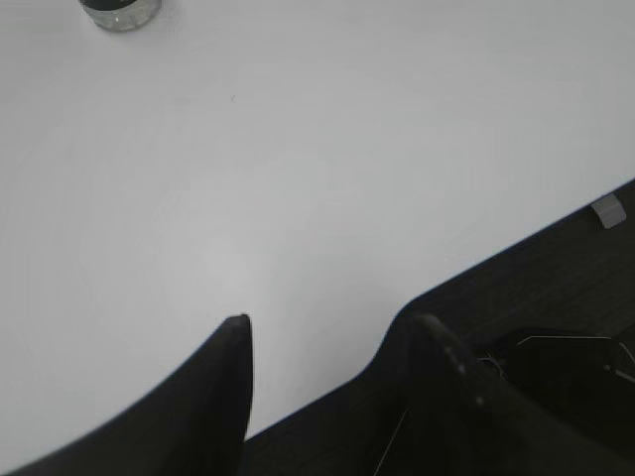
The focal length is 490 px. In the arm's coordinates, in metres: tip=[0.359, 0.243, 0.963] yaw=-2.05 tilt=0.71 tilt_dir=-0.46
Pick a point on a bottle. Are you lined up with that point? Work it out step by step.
Bottle: pixel (115, 15)
Going straight down, the gripper lands at: (325, 375)
Gap right in the image ≈ -0.162 m
Gap up in the image ≈ 0.260 m
Image right, in the arm's axes = (cos(yaw), sin(yaw)) = (cos(-2.05), sin(-2.05)) = (-0.461, -0.887)
Image up, in the arm's axes = (-sin(yaw), cos(yaw)) = (0.887, -0.461)
Move = gap right × image right + gap up × image up = -0.162 × (-0.461, -0.887) + 0.260 × (0.887, -0.461) = (0.305, 0.024) m
Goal = tip + move = (0.359, 0.243) + (0.305, 0.024) = (0.664, 0.267) m
Length of the move = √(0.305² + 0.024²) = 0.306 m
Lined up (within 0.02 m)? 0.306 ≥ 0.02, so no
